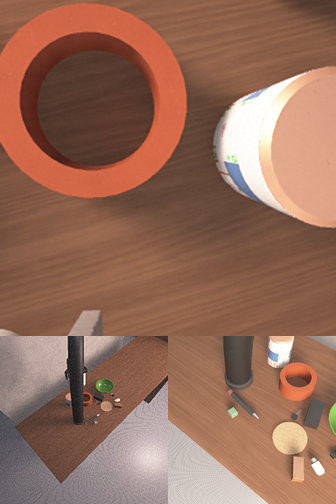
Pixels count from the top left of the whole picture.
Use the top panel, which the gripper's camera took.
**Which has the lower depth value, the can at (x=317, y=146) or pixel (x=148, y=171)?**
the can at (x=317, y=146)

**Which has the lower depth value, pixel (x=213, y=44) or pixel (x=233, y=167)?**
pixel (x=233, y=167)

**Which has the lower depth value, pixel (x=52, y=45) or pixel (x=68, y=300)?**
pixel (x=52, y=45)

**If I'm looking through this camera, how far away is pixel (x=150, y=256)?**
about 0.298 m

